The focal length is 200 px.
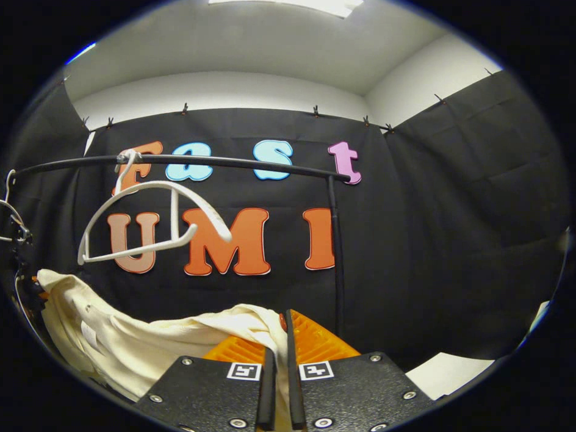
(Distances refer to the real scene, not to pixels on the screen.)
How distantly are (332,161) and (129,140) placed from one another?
122.5 centimetres

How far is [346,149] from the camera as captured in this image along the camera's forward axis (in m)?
1.104

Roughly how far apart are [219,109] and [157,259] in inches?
40.27

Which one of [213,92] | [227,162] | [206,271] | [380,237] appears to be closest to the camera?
[227,162]

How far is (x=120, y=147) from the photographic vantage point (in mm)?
759

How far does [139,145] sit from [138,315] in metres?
1.028

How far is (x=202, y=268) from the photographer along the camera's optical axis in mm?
783

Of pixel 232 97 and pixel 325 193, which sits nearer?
pixel 325 193

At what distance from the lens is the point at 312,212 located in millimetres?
935

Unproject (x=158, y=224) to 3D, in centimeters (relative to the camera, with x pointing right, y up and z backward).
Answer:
(-59.3, -4.0, -75.5)

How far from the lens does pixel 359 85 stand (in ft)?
6.048

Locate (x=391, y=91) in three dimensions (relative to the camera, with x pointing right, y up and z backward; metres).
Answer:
(1.213, 1.624, -1.560)

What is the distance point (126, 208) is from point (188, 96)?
145.7 centimetres

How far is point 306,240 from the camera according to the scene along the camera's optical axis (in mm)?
894

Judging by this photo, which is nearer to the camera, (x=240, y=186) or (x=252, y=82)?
(x=240, y=186)

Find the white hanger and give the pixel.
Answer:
[154,222]

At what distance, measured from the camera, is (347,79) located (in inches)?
69.11

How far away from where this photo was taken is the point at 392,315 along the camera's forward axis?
2.862 ft
